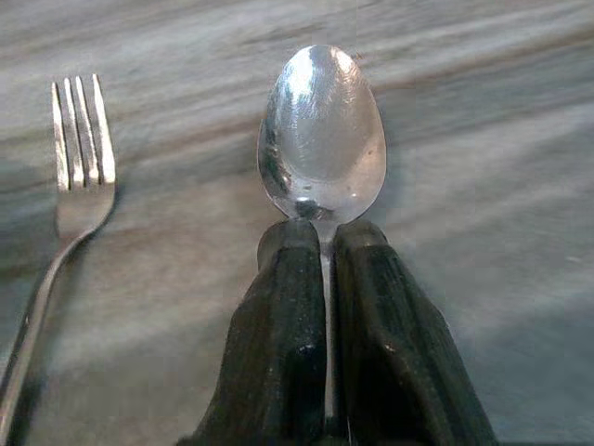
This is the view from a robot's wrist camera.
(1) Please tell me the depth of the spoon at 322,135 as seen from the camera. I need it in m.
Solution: ~0.12 m
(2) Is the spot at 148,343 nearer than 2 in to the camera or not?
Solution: no
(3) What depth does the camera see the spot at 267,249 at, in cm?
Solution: ~10 cm
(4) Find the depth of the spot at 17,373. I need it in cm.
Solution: ~10 cm
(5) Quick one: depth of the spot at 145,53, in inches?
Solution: ~8 in
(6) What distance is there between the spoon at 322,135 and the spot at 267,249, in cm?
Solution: ~5 cm
